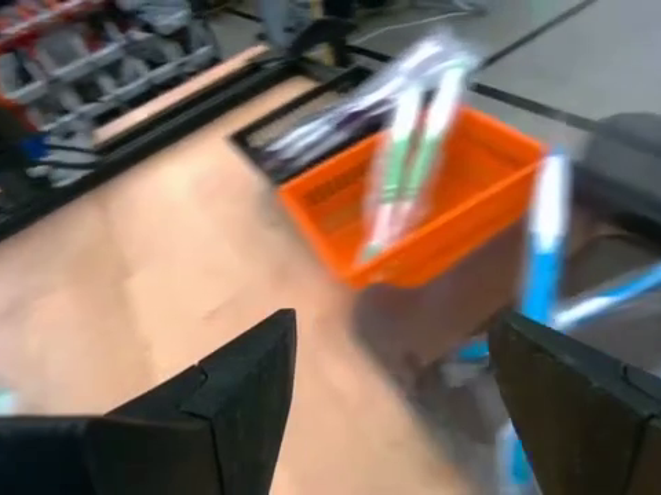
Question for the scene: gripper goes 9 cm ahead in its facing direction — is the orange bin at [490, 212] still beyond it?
yes
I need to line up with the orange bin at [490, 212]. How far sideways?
7.4 cm to the right
